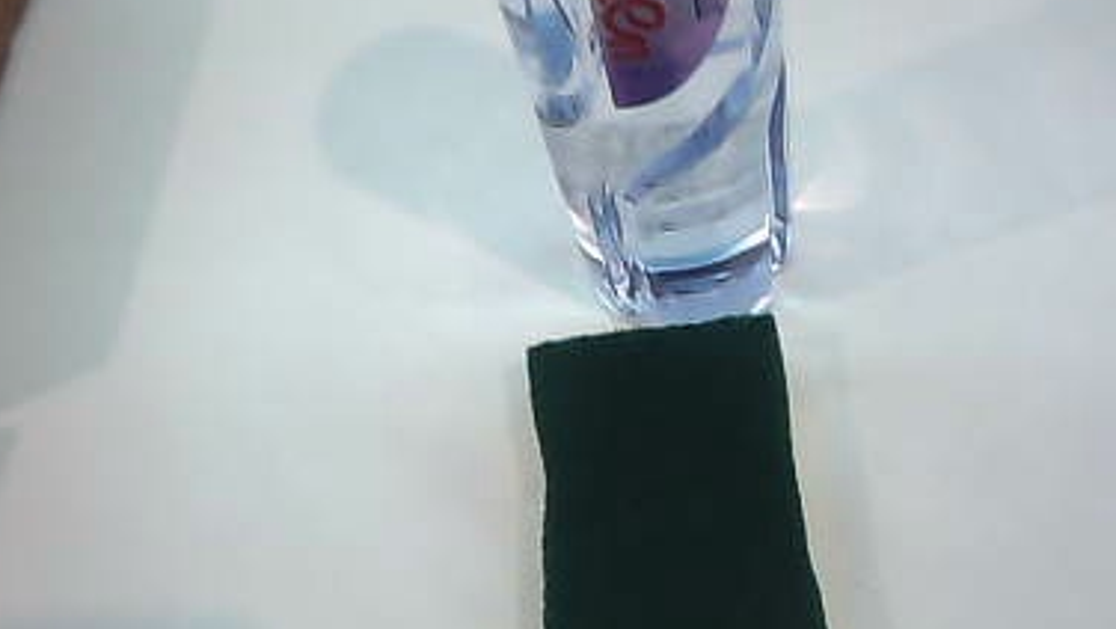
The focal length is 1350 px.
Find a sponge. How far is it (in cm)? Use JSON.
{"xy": [678, 517], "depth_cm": 34.4}
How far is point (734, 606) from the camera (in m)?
0.331
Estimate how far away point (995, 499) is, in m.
0.355
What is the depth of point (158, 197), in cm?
47.1
